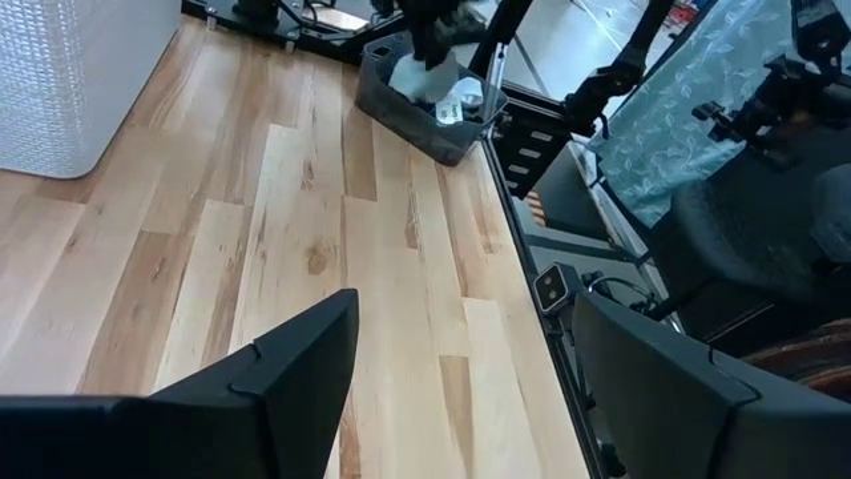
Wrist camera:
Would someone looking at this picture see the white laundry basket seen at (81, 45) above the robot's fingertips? Yes.
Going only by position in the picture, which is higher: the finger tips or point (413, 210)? Point (413, 210).
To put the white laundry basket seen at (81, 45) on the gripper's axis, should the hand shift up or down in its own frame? Up.
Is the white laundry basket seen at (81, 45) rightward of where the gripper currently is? No.
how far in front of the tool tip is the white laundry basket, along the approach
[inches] 9.5 in.
